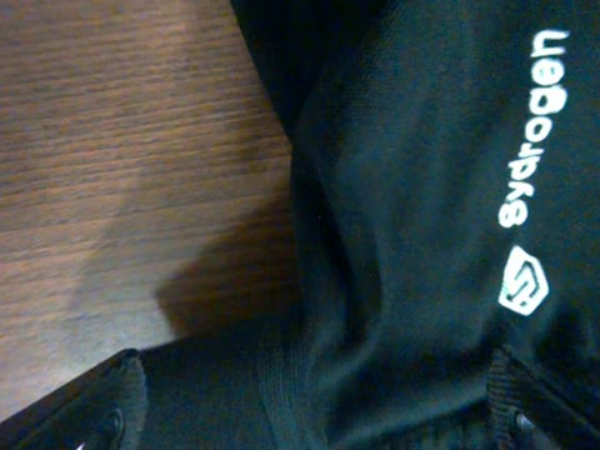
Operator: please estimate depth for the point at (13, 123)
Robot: That's 0.128 m.
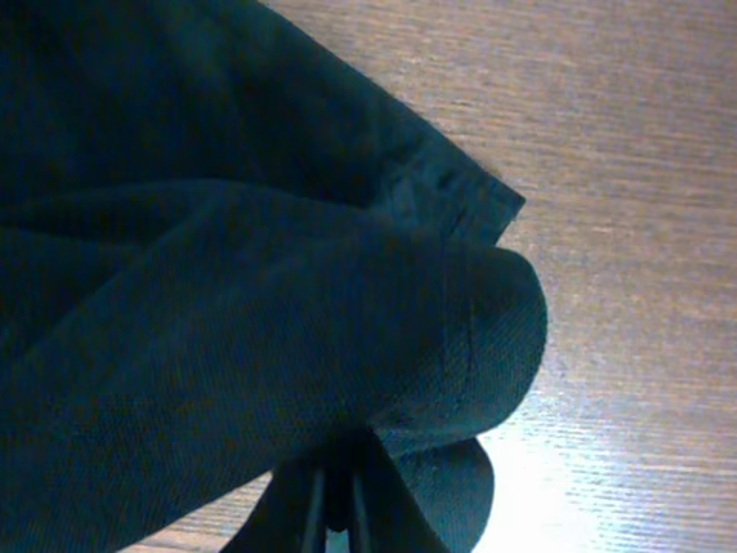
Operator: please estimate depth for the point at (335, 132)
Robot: That's 0.198 m.
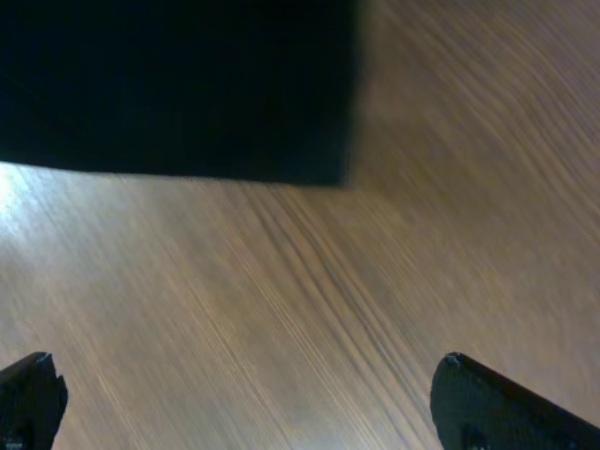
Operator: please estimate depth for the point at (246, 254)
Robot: That's 0.318 m.
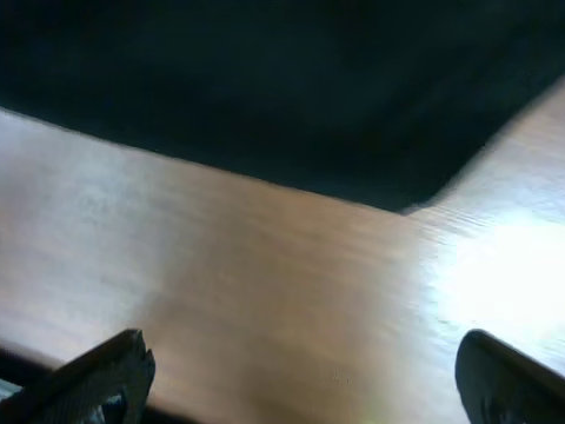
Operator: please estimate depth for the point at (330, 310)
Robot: That's 0.208 m.
